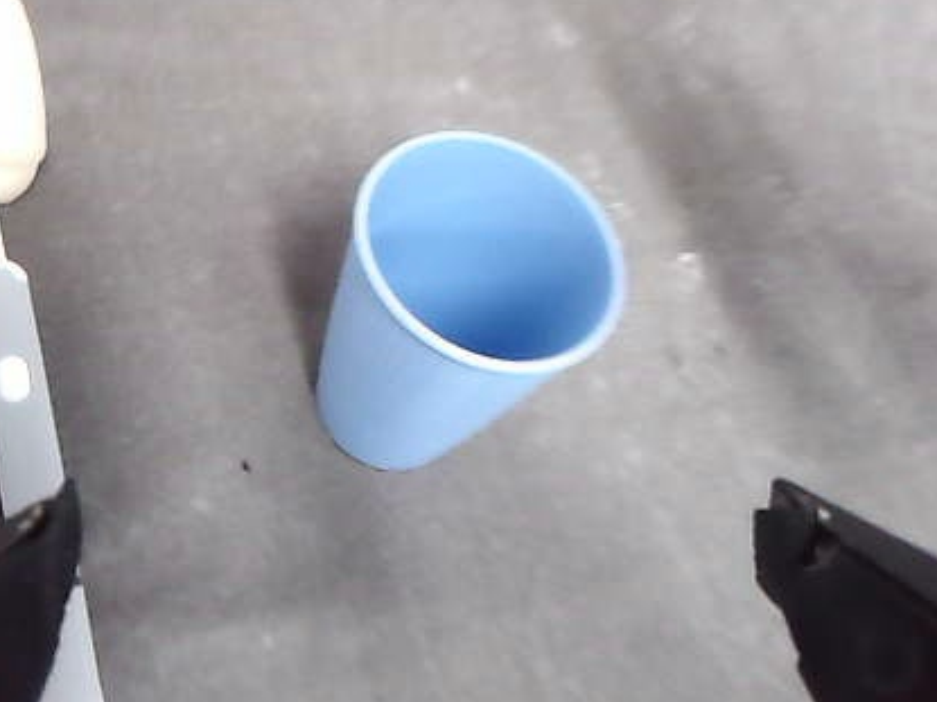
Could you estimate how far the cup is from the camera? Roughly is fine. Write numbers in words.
thirty-six centimetres

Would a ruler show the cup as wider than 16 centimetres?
no

